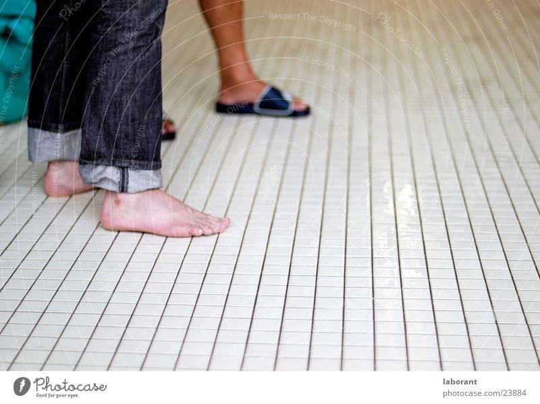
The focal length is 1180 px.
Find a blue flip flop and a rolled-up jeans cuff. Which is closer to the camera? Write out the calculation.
Blue flip flop: pixel (266, 104), depth ≈ 325.7 cm
Rolled-up jeans cuff: pixel (121, 178), depth ≈ 252.7 cm
Comparison: 252.7 < 325.7
Closer to the camera: rolled-up jeans cuff
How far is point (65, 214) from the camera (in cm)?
263.5
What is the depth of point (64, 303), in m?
2.285
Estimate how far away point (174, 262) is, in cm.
243.7
